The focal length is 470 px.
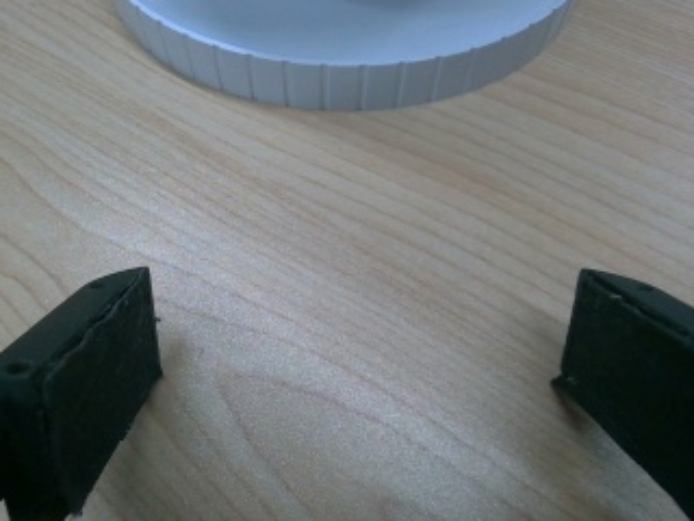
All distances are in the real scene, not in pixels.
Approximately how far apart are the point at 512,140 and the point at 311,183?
0.056 m

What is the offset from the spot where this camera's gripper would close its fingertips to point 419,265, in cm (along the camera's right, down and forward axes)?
(1.5, -0.5, -0.2)

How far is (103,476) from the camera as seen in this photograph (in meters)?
0.086

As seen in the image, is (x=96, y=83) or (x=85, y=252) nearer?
(x=85, y=252)

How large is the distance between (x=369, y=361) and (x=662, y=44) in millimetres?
139

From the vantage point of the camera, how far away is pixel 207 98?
13.4cm

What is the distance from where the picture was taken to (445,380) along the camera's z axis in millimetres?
98

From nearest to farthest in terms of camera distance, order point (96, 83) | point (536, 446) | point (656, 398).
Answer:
point (656, 398) → point (536, 446) → point (96, 83)

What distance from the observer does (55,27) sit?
0.481 feet

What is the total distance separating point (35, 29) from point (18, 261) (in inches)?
3.46

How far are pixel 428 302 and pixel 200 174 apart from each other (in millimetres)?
66

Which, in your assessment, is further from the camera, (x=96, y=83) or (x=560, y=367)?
(x=96, y=83)

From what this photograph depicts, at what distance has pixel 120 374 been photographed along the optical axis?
0.229ft

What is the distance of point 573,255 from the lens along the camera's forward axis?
0.373ft

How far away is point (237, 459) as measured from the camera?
89 mm

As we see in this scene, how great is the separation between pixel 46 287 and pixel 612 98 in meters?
0.159

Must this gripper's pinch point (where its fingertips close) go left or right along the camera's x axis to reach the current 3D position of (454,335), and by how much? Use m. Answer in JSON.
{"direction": "right", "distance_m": 0.021}

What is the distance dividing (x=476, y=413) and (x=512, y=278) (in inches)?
1.28

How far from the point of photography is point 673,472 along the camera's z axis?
0.068 metres

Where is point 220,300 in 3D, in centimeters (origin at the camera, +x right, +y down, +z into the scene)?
(-2.9, 0.9, 10.4)

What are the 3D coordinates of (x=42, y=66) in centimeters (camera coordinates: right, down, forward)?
(-9.3, -6.0, 13.8)

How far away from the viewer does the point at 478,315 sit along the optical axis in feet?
0.346

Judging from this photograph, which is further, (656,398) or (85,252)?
(85,252)

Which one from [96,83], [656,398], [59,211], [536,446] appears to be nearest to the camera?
[656,398]

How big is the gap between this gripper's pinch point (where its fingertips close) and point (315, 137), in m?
0.044

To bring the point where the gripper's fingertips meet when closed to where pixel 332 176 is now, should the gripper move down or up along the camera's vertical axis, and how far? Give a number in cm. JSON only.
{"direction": "up", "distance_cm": 2.8}

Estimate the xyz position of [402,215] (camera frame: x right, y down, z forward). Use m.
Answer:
(0.013, -0.011, 0.117)
